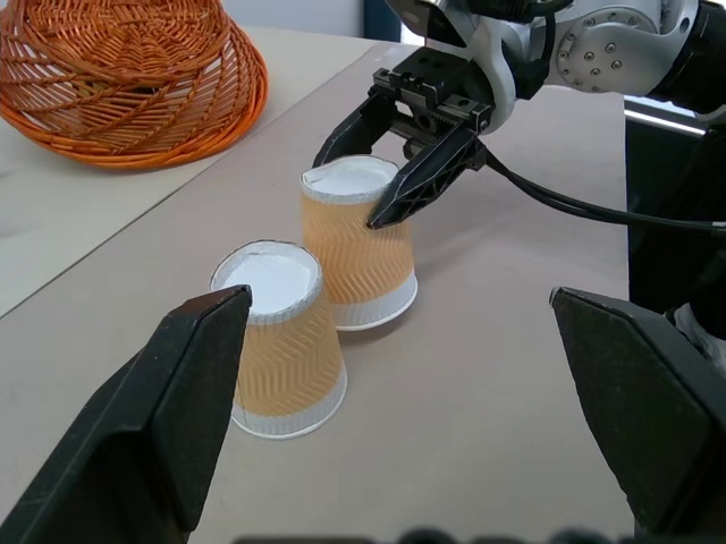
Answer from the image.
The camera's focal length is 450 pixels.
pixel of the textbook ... no textbook in view
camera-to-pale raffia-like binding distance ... not in view
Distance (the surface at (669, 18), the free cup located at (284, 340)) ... 0.27 meters
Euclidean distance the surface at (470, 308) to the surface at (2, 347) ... 0.30 meters
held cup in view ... yep
